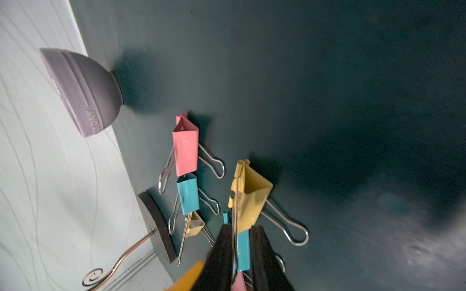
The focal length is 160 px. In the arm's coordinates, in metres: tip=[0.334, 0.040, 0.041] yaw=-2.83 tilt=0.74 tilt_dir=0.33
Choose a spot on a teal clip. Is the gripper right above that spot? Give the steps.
Teal clip: pixel (243, 246)
Where the gripper would land: (257, 213)
Error right in the picture ≈ -0.008 m
Error up in the picture ≈ -0.039 m
Picture right, in the arm's axes = (cos(yaw), sin(yaw)) = (cos(-2.83), sin(-2.83)) = (-0.952, -0.307)
Picture up, in the arm's axes = (-sin(yaw), cos(yaw)) = (0.307, -0.952)
Move = error right · picture right + error up · picture up = -0.008 · (-0.952, -0.307) + (-0.039) · (0.307, -0.952) = (-0.004, 0.040) m
New position = tip + move = (0.334, 0.040) + (-0.004, 0.040) = (0.330, 0.080) m
Distance to move = √((-0.004)² + 0.040²) = 0.040 m
Lined up (within 0.02 m)? 0.040 ≥ 0.02, so no
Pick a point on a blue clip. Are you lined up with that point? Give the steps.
Blue clip: pixel (187, 183)
Where the gripper would land: (257, 213)
Error right in the picture ≈ -0.092 m
Error up in the picture ≈ -0.029 m (measured parallel to the ground, though from here the point appears above the landing spot)
Picture right, in the arm's axes = (cos(yaw), sin(yaw)) = (cos(-2.83), sin(-2.83)) = (-0.952, -0.307)
Picture up, in the arm's axes = (-sin(yaw), cos(yaw)) = (0.307, -0.952)
Move = error right · picture right + error up · picture up = -0.092 · (-0.952, -0.307) + (-0.029) · (0.307, -0.952) = (0.079, 0.056) m
New position = tip + move = (0.334, 0.040) + (0.079, 0.056) = (0.413, 0.096) m
Distance to move = √(0.079² + 0.056²) = 0.097 m
Lined up (within 0.02 m)? 0.097 ≥ 0.02, so no
